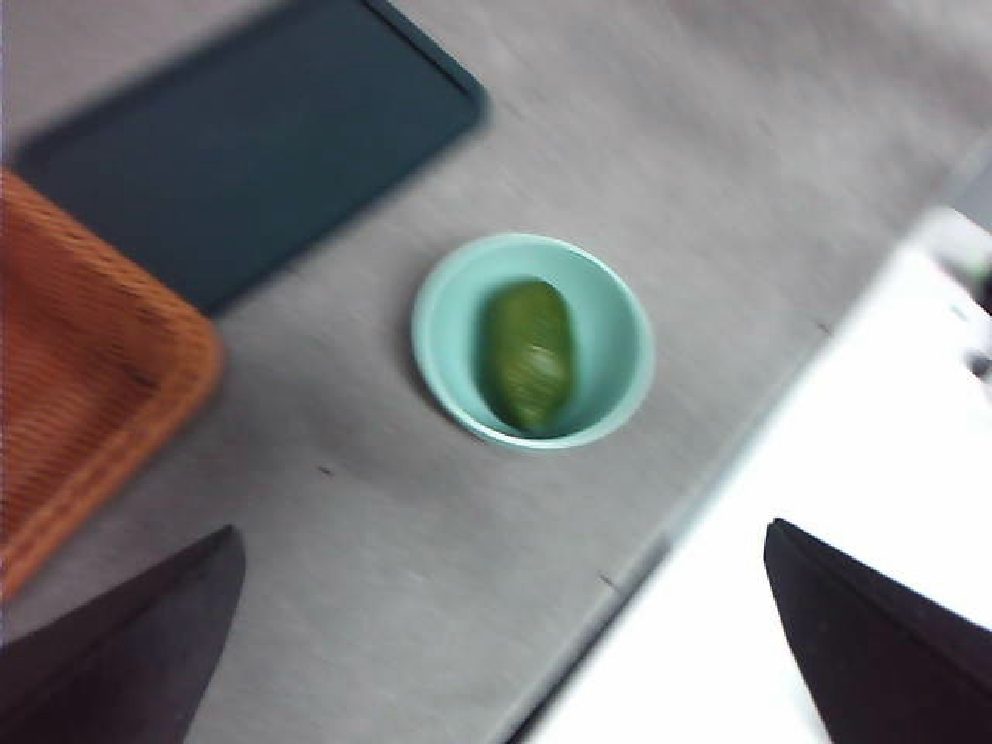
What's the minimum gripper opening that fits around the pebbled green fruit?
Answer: Looks like 1.9 inches.
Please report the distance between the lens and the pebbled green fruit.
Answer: That's 14.8 inches.
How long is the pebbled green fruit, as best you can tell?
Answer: Around 3.3 inches, longest side.
